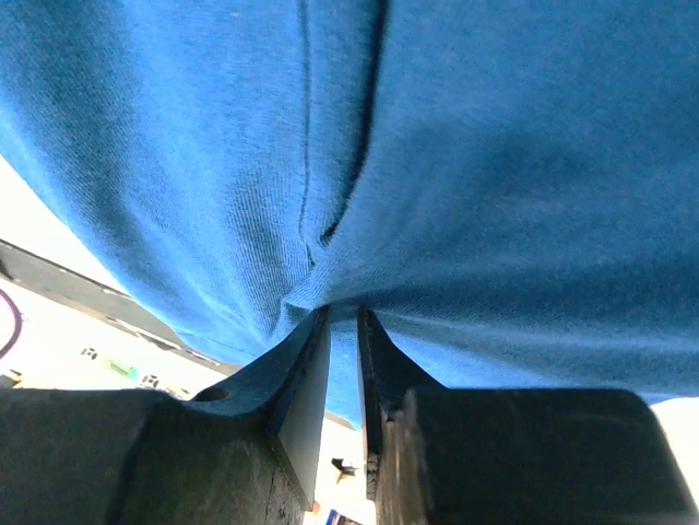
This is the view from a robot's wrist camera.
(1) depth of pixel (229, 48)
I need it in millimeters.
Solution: Estimated at 83 mm.
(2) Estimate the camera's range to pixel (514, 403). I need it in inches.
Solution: Roughly 1.3 in from the viewpoint.
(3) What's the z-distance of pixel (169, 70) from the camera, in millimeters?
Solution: Maybe 94 mm.
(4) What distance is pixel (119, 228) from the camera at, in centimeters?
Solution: It's roughly 14.9 cm from the lens.
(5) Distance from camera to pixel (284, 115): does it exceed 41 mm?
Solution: yes
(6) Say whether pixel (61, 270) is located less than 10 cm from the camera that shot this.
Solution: no
